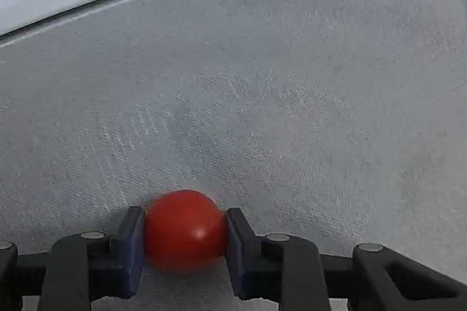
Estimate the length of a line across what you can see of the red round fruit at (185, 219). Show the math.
Real span ≈ 2.8 cm
Edge pixels: (185, 190), (185, 272)
Apparent span = 272 - 190 = 82 px
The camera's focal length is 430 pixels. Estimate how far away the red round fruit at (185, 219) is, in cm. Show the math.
Depth = focal length × real span / apparent span = 430 × 2.8 / 82 = 14.7 cm
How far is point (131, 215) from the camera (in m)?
0.136
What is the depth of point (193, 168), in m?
0.175
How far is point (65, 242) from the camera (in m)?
0.098
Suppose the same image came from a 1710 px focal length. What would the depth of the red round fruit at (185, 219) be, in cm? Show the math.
Depth = focal length × real span / apparent span = 1710 × 2.8 / 82 = 58.4 cm
